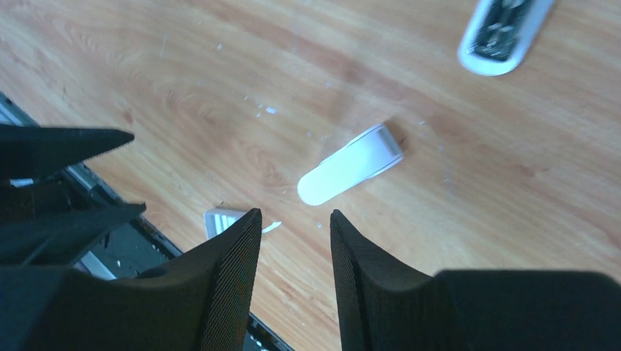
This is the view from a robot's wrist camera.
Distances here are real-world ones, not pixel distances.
Between the spot at (546, 257) and the spot at (192, 213), how far is it? Round it.
=> 12 in
Need to know the nearer one: the spot at (42, 251) or the spot at (192, 213).
=> the spot at (42, 251)
The spot at (271, 338) to the spot at (199, 303), how far? Round it.
=> 12 in
